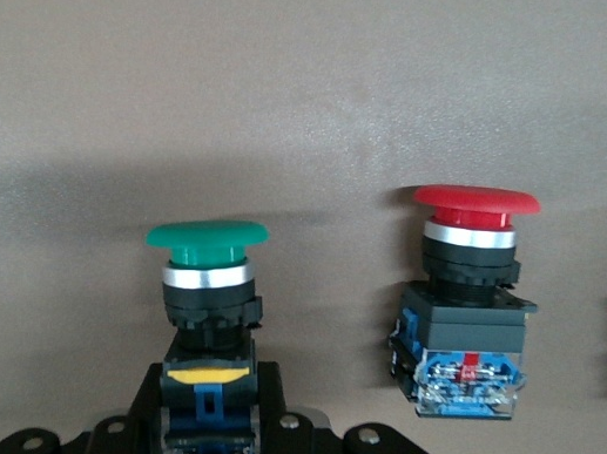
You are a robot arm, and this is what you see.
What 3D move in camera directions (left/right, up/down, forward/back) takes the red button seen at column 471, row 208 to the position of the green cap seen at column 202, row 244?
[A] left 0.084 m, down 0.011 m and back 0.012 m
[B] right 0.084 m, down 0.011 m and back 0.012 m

[A] left 0.084 m, down 0.011 m and back 0.012 m

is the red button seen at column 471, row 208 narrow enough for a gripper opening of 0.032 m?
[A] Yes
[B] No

[A] Yes

